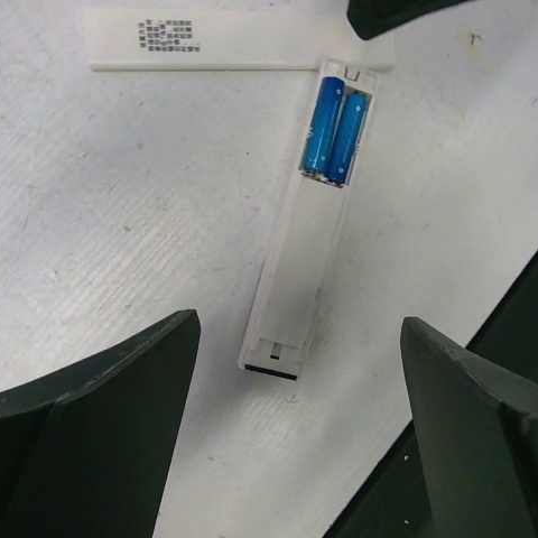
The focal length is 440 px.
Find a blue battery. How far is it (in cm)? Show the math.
Position in the image: (323, 123)
Opposite edges: (312, 172), (334, 77)
Span in the image = sqrt((334 - 312)^2 + (172 - 77)^2) = 98 px
Actual span: about 4.5 cm
Distance = focal length * actual span / span in the image = 440 * 4.5 / 98 = 20.2 cm
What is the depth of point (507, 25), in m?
0.25
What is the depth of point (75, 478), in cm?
7.7
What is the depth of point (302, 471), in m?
0.22
